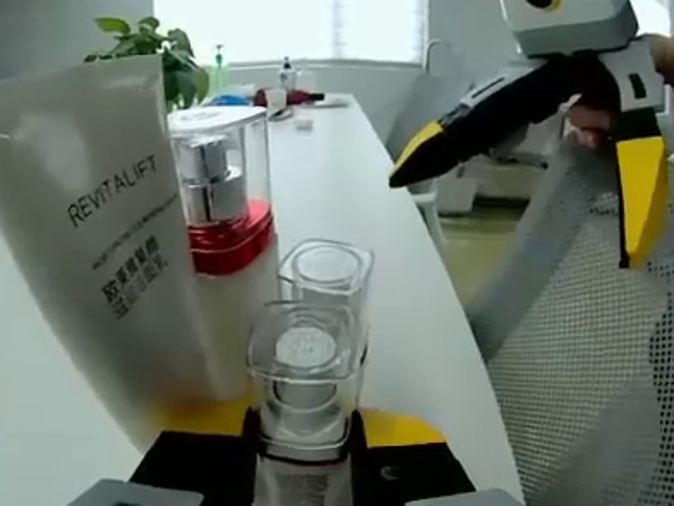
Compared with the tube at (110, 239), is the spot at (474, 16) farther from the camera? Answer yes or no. yes
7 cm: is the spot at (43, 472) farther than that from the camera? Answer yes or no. yes
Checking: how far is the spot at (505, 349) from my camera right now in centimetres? 24.2
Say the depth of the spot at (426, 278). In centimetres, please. 32.7
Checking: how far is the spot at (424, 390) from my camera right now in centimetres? 21.8
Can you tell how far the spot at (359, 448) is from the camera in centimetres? 9.0
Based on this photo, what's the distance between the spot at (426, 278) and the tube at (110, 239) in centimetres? 29.4
